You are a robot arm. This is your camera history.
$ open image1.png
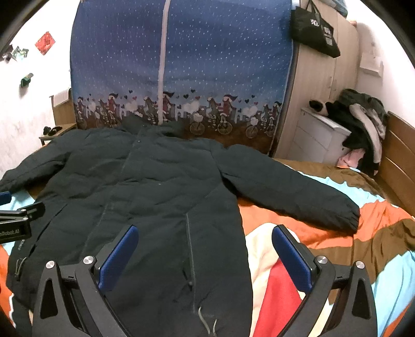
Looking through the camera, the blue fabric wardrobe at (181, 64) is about 710 millimetres away.
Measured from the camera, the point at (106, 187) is 337 millimetres away.
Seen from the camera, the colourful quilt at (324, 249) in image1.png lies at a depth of 278 millimetres.
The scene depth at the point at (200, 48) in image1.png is 657 millimetres.
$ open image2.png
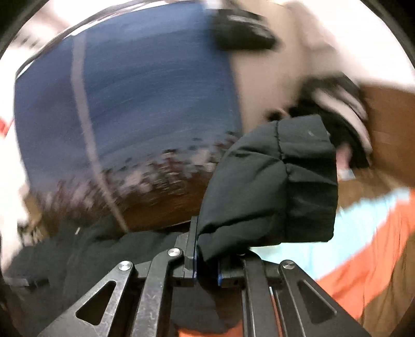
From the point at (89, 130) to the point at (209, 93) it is 651 millimetres.
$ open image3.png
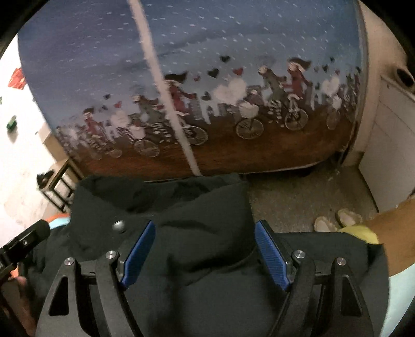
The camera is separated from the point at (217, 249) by 134 millimetres.
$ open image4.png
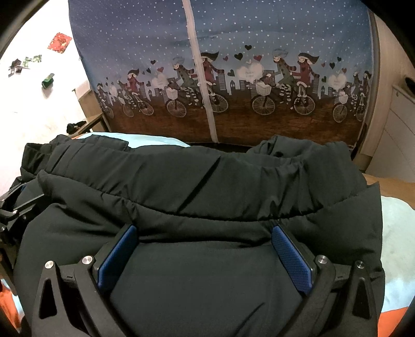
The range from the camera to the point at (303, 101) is 476 millimetres.
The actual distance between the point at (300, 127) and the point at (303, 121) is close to 32 millimetres.
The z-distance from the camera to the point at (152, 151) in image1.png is 448 millimetres.
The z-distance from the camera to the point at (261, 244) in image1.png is 278 millimetres.
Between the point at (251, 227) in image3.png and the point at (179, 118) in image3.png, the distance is 412 millimetres.
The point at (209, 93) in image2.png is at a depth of 732 millimetres.
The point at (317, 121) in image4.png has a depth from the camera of 515 millimetres.
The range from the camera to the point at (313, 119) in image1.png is 801 millimetres.
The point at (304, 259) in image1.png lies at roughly 66 millimetres from the camera.
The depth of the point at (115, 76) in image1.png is 708 millimetres.
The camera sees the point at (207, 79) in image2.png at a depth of 700 millimetres.
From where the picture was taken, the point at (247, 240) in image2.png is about 77 millimetres away.
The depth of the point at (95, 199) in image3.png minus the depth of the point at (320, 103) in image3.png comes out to -222 millimetres.
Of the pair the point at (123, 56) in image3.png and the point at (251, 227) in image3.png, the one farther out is the point at (123, 56) in image3.png.
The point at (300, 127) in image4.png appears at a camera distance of 565 millimetres.
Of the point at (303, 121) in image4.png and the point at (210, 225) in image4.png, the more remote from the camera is the point at (303, 121) in image4.png.
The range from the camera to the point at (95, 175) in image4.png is 112 millimetres.
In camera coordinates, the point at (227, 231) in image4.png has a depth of 100 millimetres.
